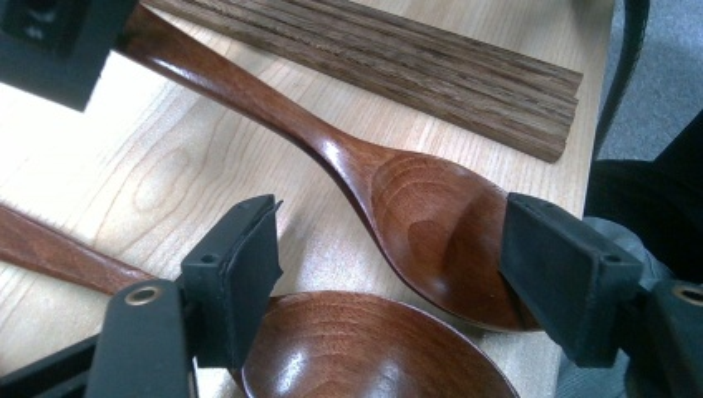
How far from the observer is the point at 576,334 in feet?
0.216

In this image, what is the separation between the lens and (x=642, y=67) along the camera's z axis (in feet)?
2.938

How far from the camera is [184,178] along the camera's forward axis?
11.9 centimetres

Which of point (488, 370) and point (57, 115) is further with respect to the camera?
point (57, 115)

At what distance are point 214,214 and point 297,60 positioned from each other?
7.0 cm

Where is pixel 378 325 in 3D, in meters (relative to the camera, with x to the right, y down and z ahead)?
(0.007, 0.031, 0.088)

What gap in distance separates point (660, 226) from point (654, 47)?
1018mm

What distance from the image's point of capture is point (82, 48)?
6.4 cm

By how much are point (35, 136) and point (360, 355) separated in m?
0.133

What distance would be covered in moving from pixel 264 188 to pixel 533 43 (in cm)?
12.6

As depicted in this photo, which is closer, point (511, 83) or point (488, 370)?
point (488, 370)

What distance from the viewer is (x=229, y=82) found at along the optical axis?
74mm

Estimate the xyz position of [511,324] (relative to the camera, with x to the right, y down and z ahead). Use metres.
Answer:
(0.037, 0.029, 0.082)

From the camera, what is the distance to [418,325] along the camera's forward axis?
0.284 ft

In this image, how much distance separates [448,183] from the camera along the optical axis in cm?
9.1

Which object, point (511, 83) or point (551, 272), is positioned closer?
point (551, 272)

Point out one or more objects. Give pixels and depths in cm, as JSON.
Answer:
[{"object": "dark wooden spoon", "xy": [430, 231], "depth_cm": 8.8}]

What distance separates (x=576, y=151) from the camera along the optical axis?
4.91 inches
